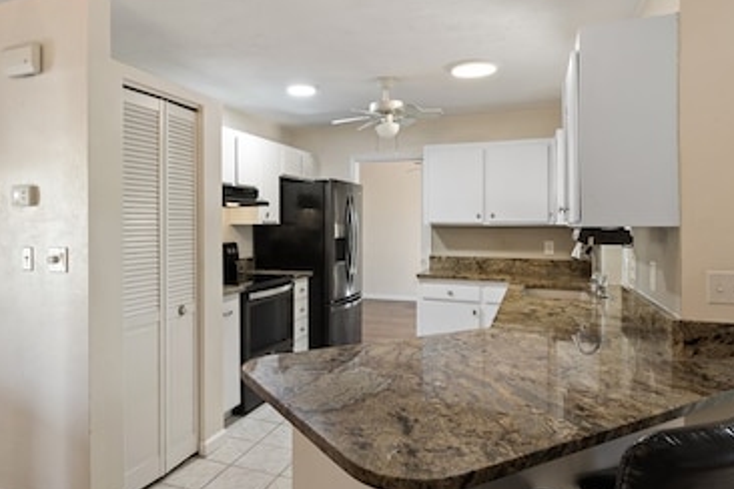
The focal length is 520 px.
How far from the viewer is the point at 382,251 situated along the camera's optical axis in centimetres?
915

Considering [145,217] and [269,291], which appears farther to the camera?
[269,291]

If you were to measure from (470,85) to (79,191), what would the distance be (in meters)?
2.93

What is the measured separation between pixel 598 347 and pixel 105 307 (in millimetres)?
1987

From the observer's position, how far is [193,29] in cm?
268

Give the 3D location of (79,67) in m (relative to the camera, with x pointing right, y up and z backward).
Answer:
(-1.23, 0.76, -2.10)

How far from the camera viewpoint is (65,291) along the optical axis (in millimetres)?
2187

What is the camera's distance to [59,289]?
7.22ft

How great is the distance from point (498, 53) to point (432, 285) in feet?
6.90

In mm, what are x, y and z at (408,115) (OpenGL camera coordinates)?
(290, 971, -3880)

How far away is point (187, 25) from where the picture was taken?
2623mm

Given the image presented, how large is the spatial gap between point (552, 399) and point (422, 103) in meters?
3.65

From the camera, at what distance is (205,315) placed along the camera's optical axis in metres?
2.99

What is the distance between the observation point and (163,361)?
2698 mm

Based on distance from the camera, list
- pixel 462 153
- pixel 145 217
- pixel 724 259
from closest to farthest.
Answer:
pixel 724 259 → pixel 145 217 → pixel 462 153

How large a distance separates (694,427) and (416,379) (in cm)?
77

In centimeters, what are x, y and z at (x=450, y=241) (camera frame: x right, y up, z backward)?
(80, 4, -524)

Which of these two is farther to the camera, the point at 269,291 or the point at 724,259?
the point at 269,291

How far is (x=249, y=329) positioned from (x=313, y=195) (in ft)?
4.79

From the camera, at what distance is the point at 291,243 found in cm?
464

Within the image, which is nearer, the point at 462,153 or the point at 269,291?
the point at 269,291

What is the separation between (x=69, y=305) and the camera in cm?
218

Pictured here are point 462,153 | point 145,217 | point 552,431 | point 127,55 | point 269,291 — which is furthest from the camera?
point 462,153
